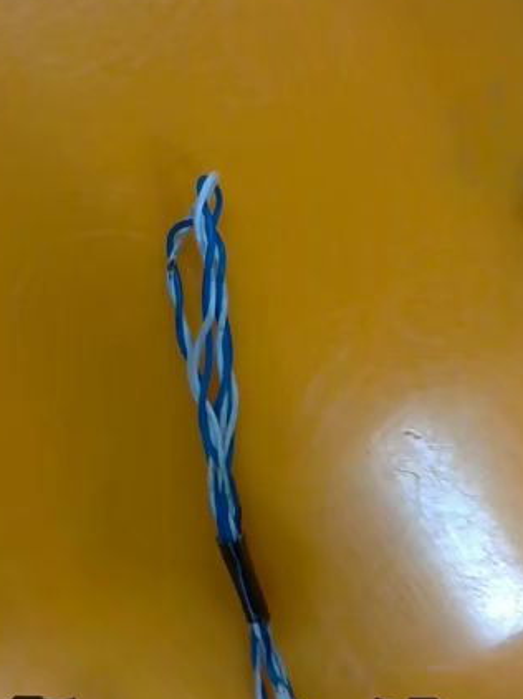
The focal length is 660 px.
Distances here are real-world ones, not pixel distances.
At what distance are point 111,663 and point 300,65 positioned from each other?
111 millimetres

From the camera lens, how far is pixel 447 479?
0.122 metres

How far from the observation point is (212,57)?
10.5cm

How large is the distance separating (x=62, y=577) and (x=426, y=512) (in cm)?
6.9

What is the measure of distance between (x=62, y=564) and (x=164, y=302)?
0.051 meters

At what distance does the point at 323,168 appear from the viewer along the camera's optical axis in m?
0.110

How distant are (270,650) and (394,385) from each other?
0.056 metres

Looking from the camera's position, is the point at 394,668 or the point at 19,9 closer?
the point at 19,9

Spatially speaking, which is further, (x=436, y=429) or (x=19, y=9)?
(x=436, y=429)

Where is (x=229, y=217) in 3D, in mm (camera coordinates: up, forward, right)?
(21, 109, -5)

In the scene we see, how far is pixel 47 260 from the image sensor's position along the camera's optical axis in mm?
106

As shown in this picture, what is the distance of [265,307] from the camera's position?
112 millimetres

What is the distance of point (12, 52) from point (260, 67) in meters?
0.038

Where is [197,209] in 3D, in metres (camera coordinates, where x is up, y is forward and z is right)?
(0.022, 0.106, -0.010)

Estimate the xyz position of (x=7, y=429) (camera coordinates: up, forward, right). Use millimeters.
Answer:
(-14, 110, -44)

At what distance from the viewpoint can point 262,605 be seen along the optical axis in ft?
0.396

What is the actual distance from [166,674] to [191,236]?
0.083 m

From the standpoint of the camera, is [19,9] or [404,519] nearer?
[19,9]

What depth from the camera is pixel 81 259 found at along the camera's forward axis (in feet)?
0.351

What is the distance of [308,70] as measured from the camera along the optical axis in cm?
10.8

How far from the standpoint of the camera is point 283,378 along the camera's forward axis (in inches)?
4.53
